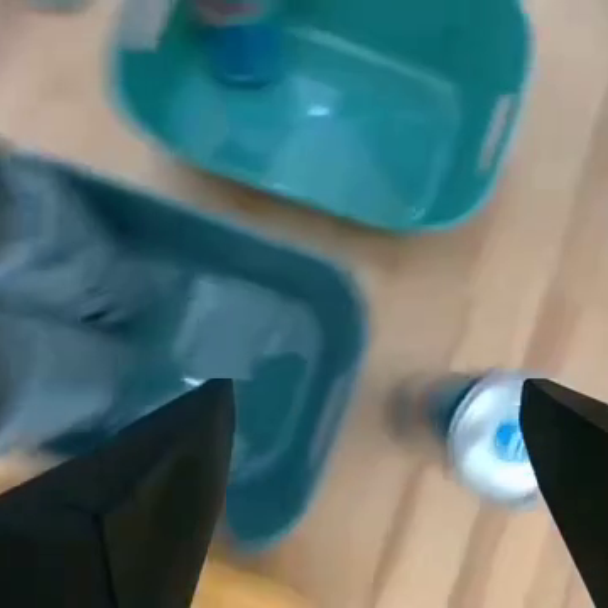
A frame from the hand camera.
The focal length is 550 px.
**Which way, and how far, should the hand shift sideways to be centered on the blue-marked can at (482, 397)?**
right: 0.05 m

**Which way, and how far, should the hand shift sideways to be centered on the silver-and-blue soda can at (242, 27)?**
left: 0.06 m

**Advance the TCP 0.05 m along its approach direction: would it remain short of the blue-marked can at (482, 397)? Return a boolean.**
true

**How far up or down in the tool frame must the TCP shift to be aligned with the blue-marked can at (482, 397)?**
down: 0.05 m

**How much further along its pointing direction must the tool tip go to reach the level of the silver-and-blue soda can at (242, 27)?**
0.23 m

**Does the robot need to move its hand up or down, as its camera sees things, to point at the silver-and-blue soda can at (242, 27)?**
up

